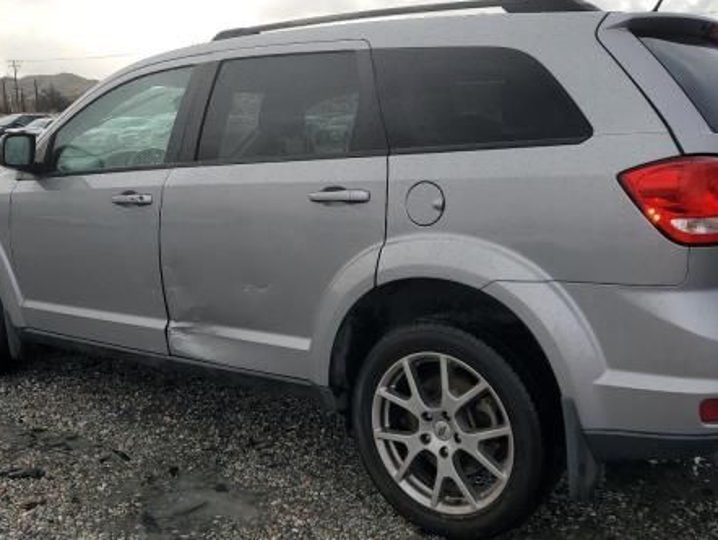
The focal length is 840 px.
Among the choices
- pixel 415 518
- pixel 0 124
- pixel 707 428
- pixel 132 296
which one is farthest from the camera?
pixel 0 124

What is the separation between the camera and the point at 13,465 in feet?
12.1

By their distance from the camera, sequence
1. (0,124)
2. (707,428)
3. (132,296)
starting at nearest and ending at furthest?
(707,428), (132,296), (0,124)

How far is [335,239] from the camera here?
3134 mm

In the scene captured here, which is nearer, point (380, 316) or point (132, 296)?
point (380, 316)

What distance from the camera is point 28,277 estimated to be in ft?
14.6

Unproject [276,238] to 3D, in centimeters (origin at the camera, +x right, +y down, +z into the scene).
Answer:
(-32, -12, 329)

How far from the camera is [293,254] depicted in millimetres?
3252

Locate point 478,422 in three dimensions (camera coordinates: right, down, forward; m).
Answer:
(0.42, 0.54, 2.98)

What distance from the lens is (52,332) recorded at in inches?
173

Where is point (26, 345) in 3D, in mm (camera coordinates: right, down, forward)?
(-1850, 420, 4729)

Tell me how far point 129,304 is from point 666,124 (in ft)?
8.21

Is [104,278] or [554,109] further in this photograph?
[104,278]

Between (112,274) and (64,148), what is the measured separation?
0.82 m

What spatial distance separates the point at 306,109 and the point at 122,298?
1303 millimetres

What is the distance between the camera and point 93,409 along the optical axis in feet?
14.4

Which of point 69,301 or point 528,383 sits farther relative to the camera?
point 69,301

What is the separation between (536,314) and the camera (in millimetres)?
2679

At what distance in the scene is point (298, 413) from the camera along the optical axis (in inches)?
170

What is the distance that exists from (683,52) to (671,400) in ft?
3.93

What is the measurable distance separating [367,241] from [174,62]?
1502 mm

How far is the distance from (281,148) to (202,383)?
1840mm

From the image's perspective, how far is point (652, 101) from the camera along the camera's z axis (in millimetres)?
2626
